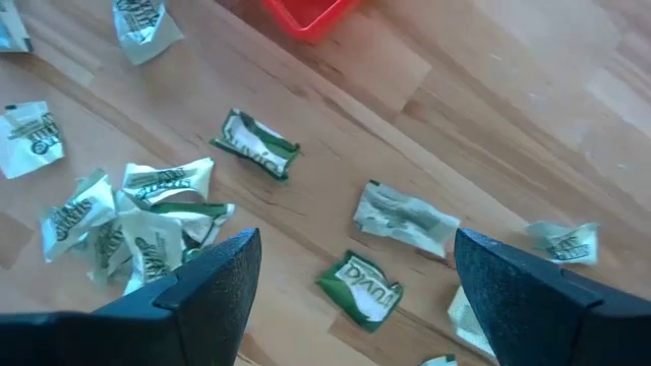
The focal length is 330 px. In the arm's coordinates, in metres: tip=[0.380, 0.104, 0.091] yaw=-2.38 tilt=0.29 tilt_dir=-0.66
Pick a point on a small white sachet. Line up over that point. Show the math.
Small white sachet: pixel (153, 184)
Where the gripper would land: (354, 202)
Offset right in the picture: about -0.119 m
Offset up in the picture: about 0.011 m
Picture right, in the arm's axes = (cos(yaw), sin(yaw)) = (cos(-2.38), sin(-2.38)) = (-0.724, -0.690)
Picture up, in the arm's axes = (-sin(yaw), cos(yaw)) = (0.690, -0.724)
Move = offset right * picture right + offset up * picture up = -0.119 * (-0.724, -0.690) + 0.011 * (0.690, -0.724) = (0.094, 0.074) m
Goal = tip + move = (0.380, 0.104) + (0.094, 0.074) = (0.474, 0.178) m
Length of the move = sqrt(0.094^2 + 0.074^2) = 0.120 m
Lined up before the move (within 0.02 m)? 0.120 >= 0.02, so no
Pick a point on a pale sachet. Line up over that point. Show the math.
Pale sachet: pixel (397, 217)
Where the gripper would land: (354, 202)
Offset right in the picture: about 0.026 m
Offset up in the picture: about -0.009 m
Picture right, in the arm's axes = (cos(yaw), sin(yaw)) = (cos(-2.38), sin(-2.38)) = (-0.724, -0.690)
Picture up, in the arm's axes = (-sin(yaw), cos(yaw)) = (0.690, -0.724)
Move = offset right * picture right + offset up * picture up = 0.026 * (-0.724, -0.690) + (-0.009) * (0.690, -0.724) = (-0.025, -0.011) m
Goal = tip + move = (0.380, 0.104) + (-0.025, -0.011) = (0.355, 0.093) m
Length of the move = sqrt((-0.025)^2 + (-0.011)^2) = 0.027 m
Lined up before the move (within 0.02 m)? 0.027 >= 0.02, so no
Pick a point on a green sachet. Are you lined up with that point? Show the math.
Green sachet: pixel (353, 283)
Where the gripper would land: (354, 202)
Offset right in the picture: about 0.000 m
Offset up in the picture: about -0.050 m
Picture right, in the arm's axes = (cos(yaw), sin(yaw)) = (cos(-2.38), sin(-2.38)) = (-0.724, -0.690)
Picture up, in the arm's axes = (-sin(yaw), cos(yaw)) = (0.690, -0.724)
Move = offset right * picture right + offset up * picture up = 0.000 * (-0.724, -0.690) + (-0.050) * (0.690, -0.724) = (-0.034, 0.036) m
Goal = tip + move = (0.380, 0.104) + (-0.034, 0.036) = (0.346, 0.140) m
Length of the move = sqrt((-0.034)^2 + 0.036^2) = 0.050 m
Lined up (within 0.02 m)? 0.050 >= 0.02, so no
